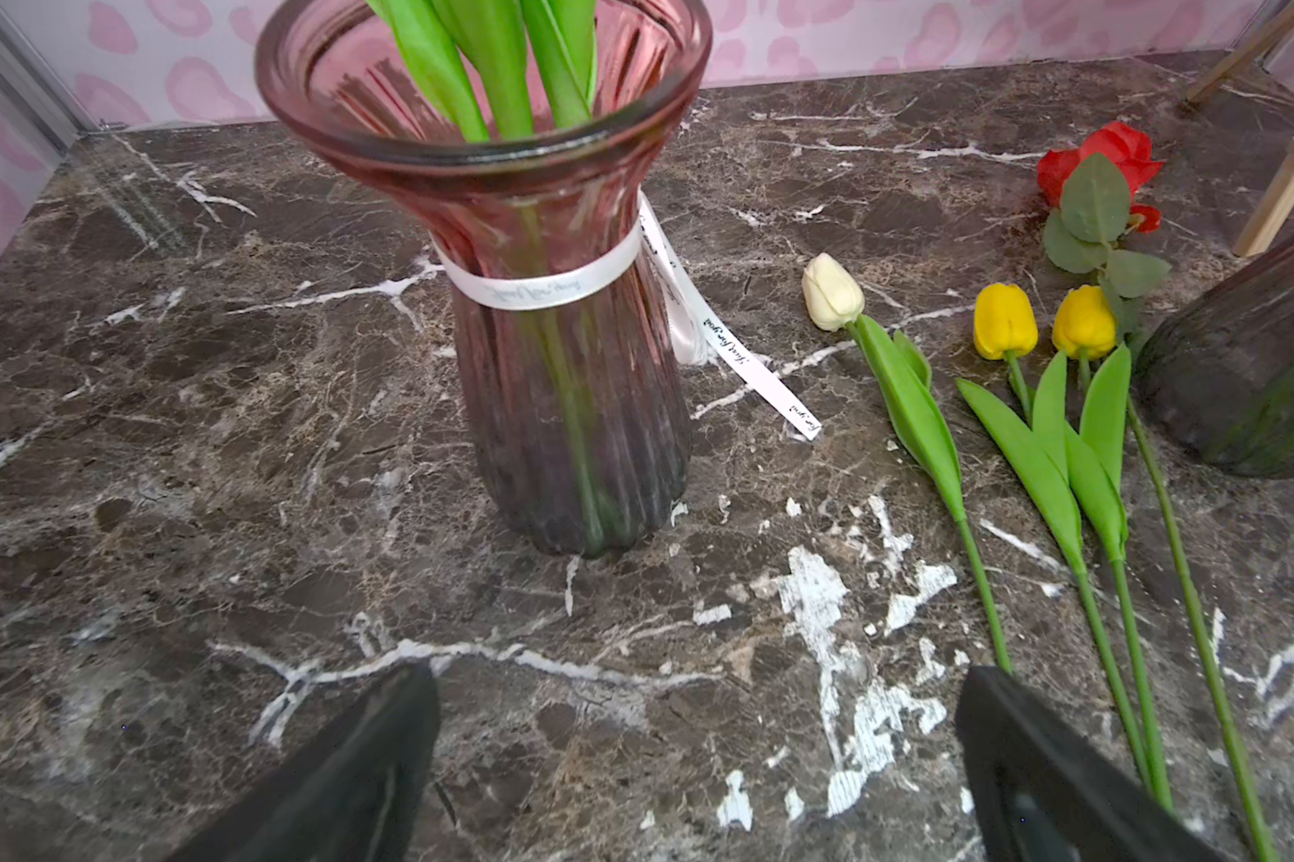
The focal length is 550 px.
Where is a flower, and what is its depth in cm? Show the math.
Pixel: (1005, 319)
Edges: (1006, 284), (1006, 357)
Apparent span = 357 - 284 = 73 px
Actual span ≈ 4.3 cm
Distance = focal length · actual span / apparent span = 550 · 4.3 / 73 = 32.4 cm
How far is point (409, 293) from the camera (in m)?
0.365
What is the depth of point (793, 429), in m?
0.323
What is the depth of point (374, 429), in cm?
31.0
